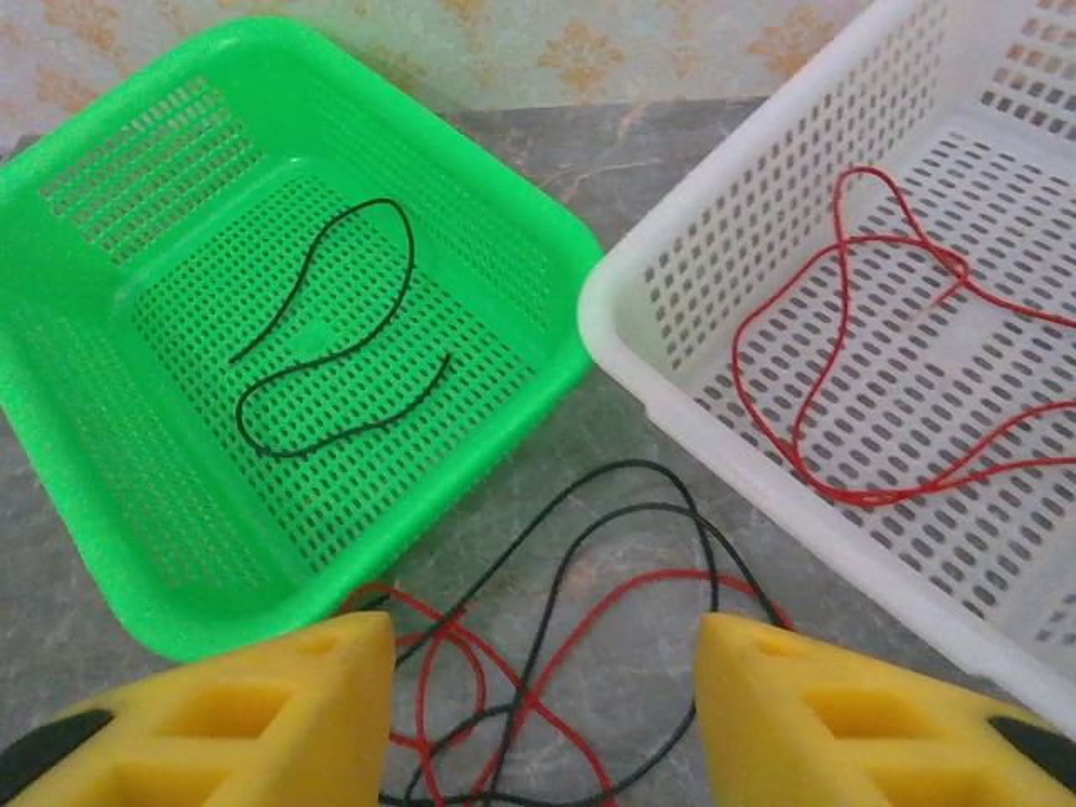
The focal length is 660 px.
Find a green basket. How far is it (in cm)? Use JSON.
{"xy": [162, 219], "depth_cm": 47.2}
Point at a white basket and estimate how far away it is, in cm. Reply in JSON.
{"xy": [947, 93], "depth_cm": 40.1}
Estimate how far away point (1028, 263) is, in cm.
36.6
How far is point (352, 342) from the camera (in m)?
0.42
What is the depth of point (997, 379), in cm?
34.1
